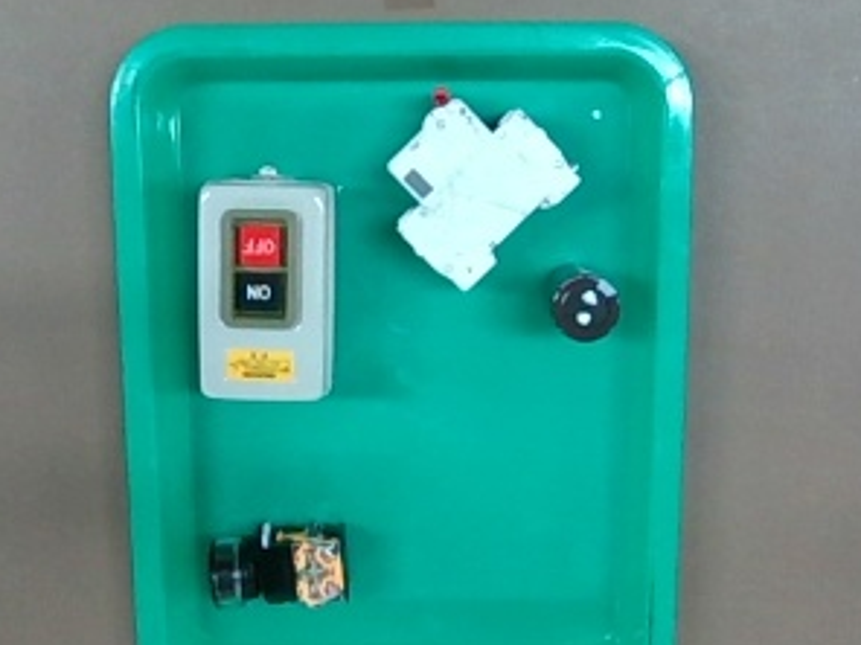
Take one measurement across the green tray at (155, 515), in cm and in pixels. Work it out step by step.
Actual span ≈ 26.5 cm
Edges: (120, 367), (687, 367)
Span in the image = 687 − 120 = 567 px
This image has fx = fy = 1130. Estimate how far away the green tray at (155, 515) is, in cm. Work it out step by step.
Depth = focal length × actual span ÷ span in the image = 1130 × 26.5 ÷ 567 = 52.8 cm
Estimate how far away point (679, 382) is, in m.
0.526
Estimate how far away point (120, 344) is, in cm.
55.7
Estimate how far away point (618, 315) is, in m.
0.497
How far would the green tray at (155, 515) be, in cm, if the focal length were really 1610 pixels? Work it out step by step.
Depth = focal length × actual span ÷ span in the image = 1610 × 26.5 ÷ 567 = 75.2 cm
